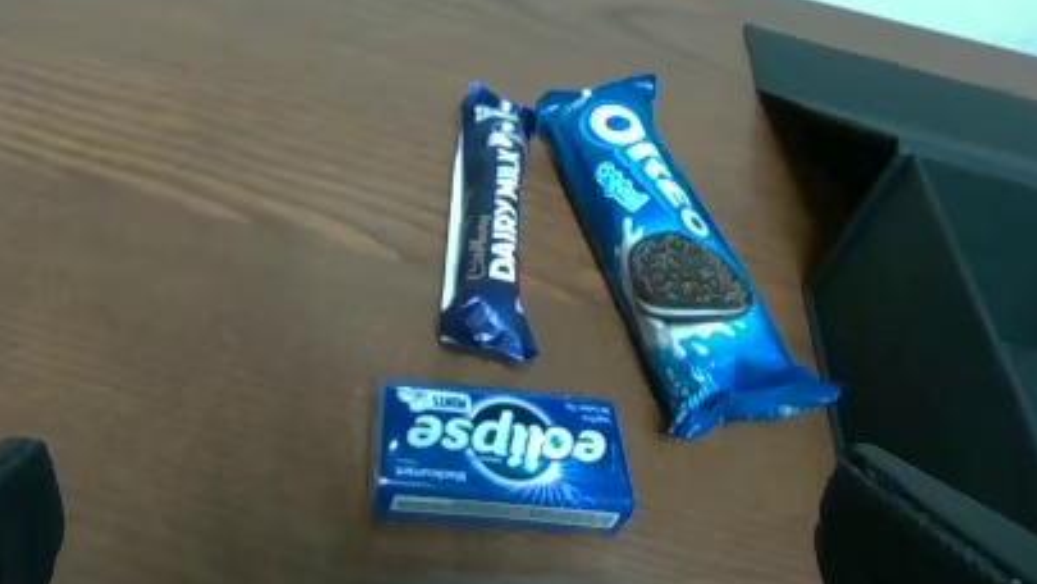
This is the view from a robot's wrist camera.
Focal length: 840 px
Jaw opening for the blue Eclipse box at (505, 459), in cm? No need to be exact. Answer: Approximately 4cm.
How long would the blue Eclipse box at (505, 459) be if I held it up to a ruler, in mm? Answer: Approximately 76mm.
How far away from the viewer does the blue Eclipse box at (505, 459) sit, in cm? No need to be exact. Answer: Approximately 25cm.
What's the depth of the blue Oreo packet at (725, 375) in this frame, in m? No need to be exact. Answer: Approximately 0.27m.
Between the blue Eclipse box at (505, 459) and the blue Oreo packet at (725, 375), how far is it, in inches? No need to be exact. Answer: Approximately 3in.
